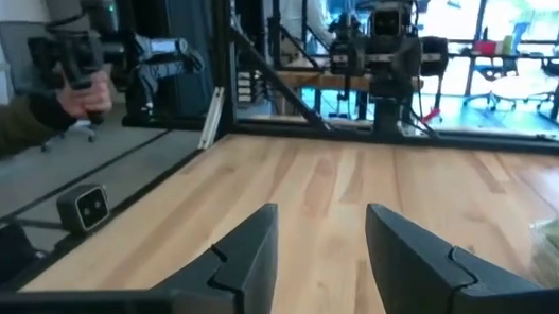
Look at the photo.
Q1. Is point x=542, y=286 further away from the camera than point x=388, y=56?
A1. no

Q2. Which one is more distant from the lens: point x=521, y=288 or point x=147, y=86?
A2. point x=147, y=86

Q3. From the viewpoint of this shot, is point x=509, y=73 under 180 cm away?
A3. no

